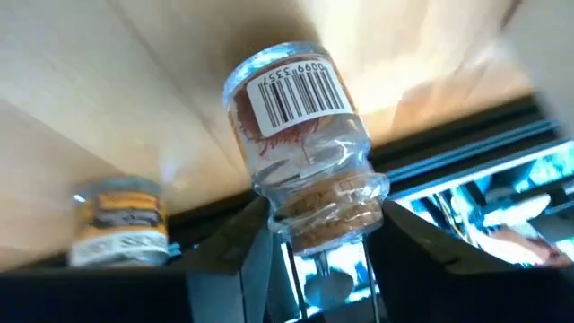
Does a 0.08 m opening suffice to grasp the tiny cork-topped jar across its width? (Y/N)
Y.

